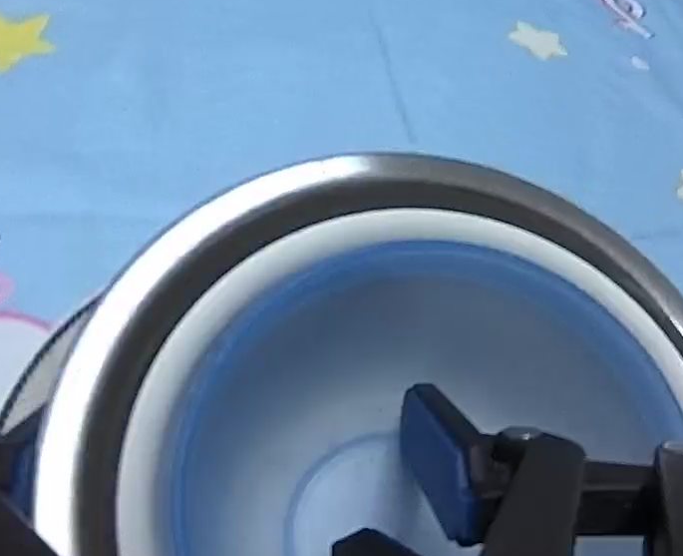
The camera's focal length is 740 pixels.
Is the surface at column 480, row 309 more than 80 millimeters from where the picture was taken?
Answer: yep
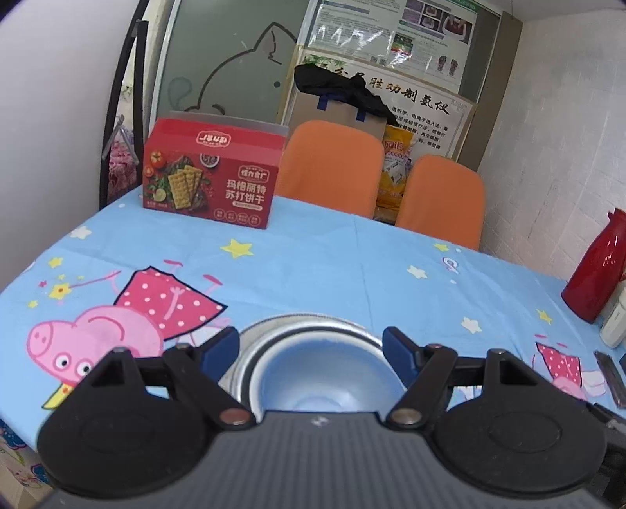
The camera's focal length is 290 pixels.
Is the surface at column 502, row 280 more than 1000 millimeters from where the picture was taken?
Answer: nope
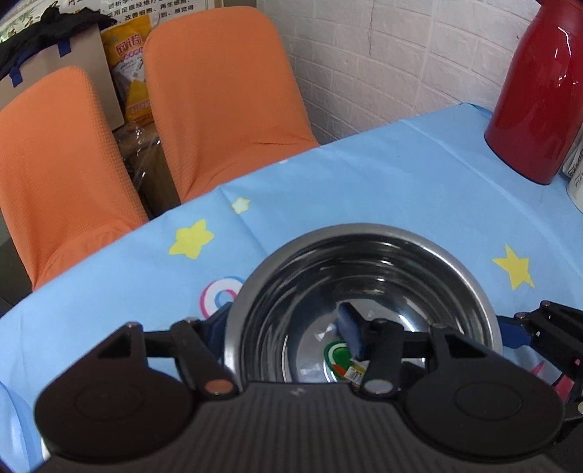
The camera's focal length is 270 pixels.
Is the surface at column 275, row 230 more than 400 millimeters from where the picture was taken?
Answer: nope
